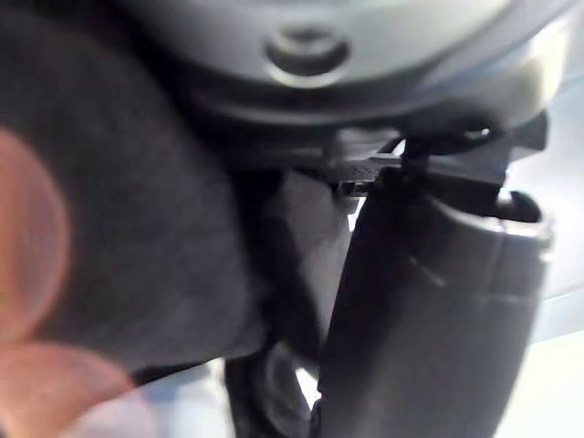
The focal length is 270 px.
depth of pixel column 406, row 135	6 centimetres.
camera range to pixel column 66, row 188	5 centimetres.
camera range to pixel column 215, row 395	9 centimetres.
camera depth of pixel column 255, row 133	6 centimetres.
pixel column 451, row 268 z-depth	5 centimetres.
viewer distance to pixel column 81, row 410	6 centimetres.
